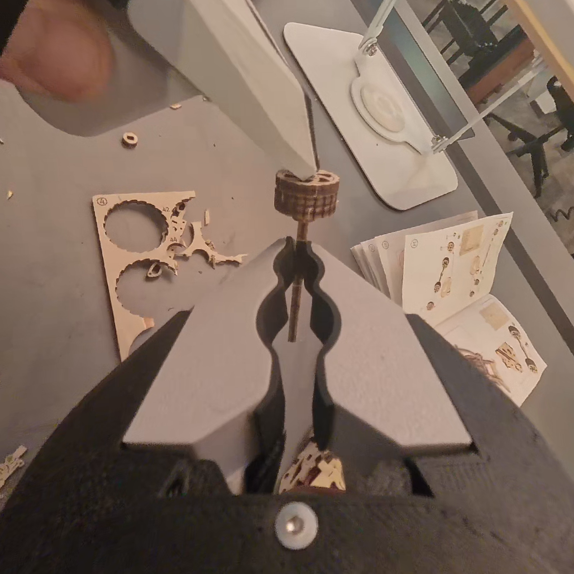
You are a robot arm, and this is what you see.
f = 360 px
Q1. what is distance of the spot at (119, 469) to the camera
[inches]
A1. around 2.4 inches

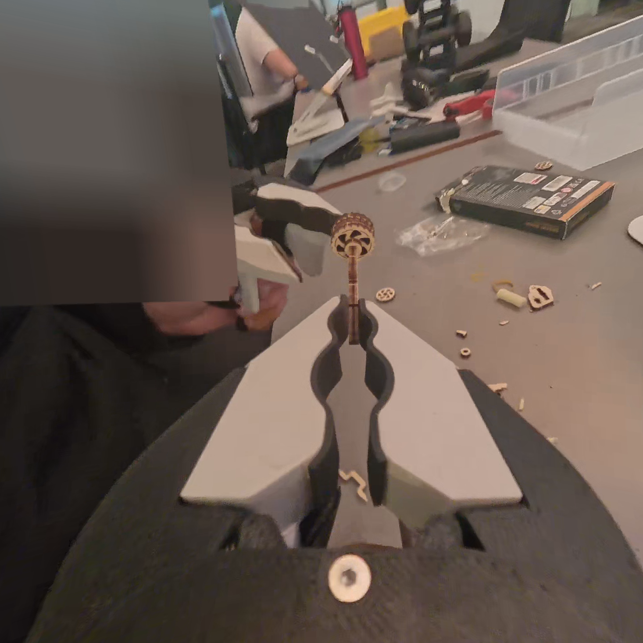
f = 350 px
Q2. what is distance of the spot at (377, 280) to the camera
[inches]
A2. around 16.7 inches

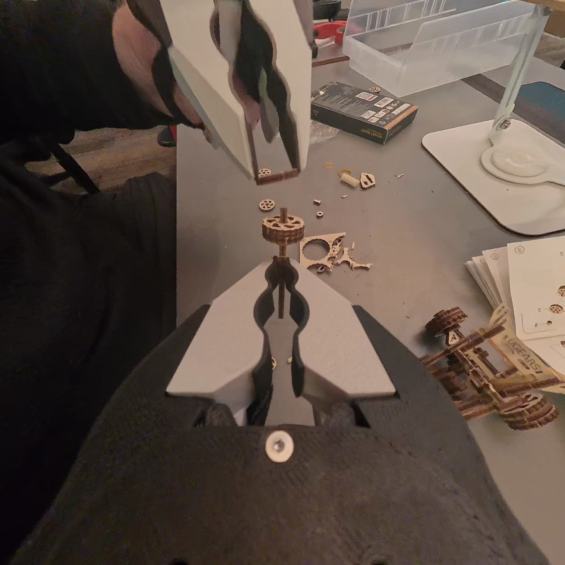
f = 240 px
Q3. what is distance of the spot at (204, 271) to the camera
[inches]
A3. around 11.2 inches

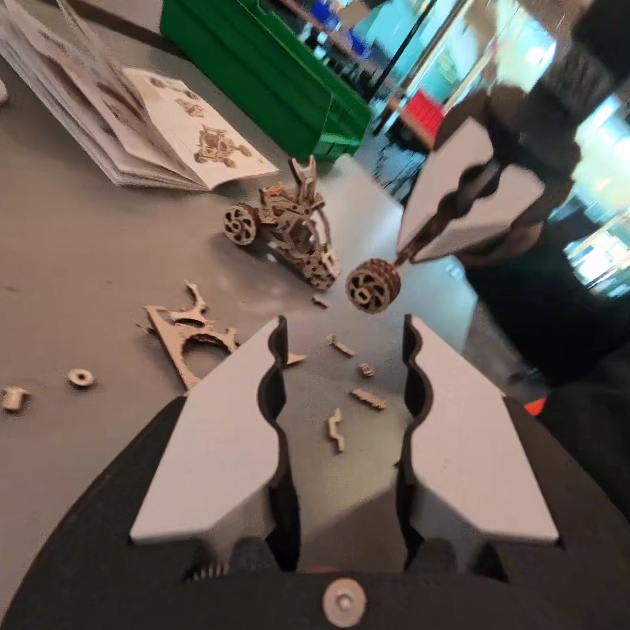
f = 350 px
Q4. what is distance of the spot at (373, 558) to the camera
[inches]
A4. around 7.2 inches

